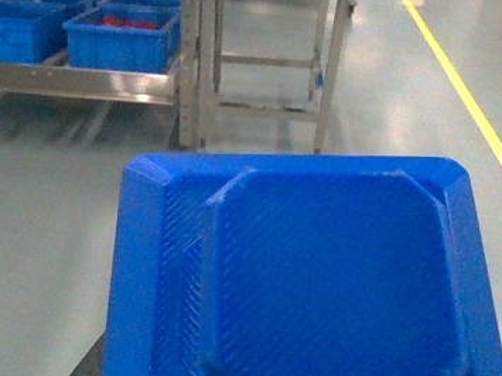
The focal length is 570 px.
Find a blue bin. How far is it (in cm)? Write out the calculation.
Position in the image: (125, 38)
Endpoints: (66, 33), (179, 41)
Span in pixels = √((179 - 66)² + (41 - 33)²) = 113 px
Actual span ≈ 41.9 cm
Depth = focal length · actual span / span in pixels = 570 · 41.9 / 113 = 211.4 cm
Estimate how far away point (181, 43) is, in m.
2.061
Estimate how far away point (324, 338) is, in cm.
6.1
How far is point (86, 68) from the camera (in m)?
2.027
